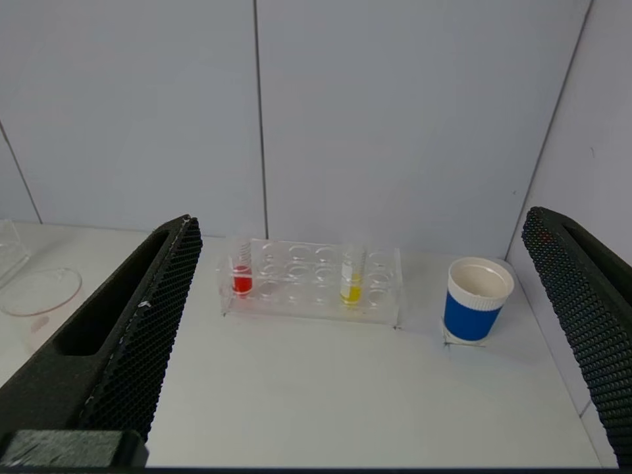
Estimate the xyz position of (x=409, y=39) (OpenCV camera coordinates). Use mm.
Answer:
(116, -245, 528)

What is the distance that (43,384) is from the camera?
7.2 centimetres

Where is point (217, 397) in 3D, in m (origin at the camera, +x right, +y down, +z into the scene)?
(-0.108, 0.178, 0.475)

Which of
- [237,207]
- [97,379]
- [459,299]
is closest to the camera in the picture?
[97,379]

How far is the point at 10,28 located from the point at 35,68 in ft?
0.17

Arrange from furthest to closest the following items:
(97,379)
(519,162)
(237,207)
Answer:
(237,207)
(519,162)
(97,379)

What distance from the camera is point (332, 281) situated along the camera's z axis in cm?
61.6

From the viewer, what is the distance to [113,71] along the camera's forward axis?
0.59 m

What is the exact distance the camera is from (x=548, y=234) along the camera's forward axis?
0.357ft

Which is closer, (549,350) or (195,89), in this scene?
(549,350)

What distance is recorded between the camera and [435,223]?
0.68 meters

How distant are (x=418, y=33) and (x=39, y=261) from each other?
0.64 m

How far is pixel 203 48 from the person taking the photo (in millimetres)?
560

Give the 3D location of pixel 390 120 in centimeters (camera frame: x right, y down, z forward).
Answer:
(10.4, -16.0, 59.0)

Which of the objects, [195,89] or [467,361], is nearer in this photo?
[467,361]

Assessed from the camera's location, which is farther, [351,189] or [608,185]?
[351,189]

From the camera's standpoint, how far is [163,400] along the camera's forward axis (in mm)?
471

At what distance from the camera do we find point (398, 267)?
641 millimetres

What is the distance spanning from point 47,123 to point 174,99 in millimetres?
210

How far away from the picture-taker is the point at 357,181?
25.47 inches

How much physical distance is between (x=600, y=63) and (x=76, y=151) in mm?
719

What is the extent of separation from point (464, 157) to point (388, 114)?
0.13 meters

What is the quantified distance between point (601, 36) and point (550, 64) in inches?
2.74
